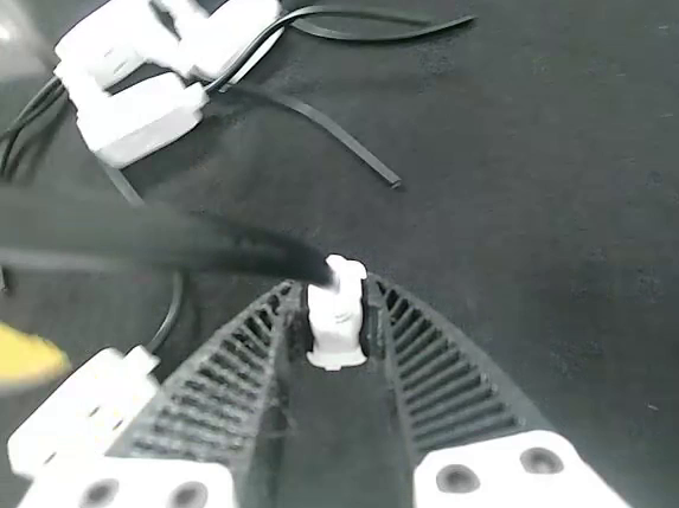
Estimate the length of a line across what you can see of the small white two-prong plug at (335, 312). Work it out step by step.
True size ≈ 1.3 cm
Endpoints: (308, 312), (363, 312)
Size in the image = 363 − 308 = 55 px
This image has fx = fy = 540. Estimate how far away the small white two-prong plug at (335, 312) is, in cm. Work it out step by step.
Distance = focal length × true size ÷ size in the image = 540 × 1.3 ÷ 55 = 12.8 cm
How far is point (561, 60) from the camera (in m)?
0.28
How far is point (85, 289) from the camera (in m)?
0.25
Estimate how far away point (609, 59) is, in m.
0.28
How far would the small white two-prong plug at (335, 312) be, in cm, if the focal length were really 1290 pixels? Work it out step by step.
Distance = focal length × true size ÷ size in the image = 1290 × 1.3 ÷ 55 = 30.5 cm
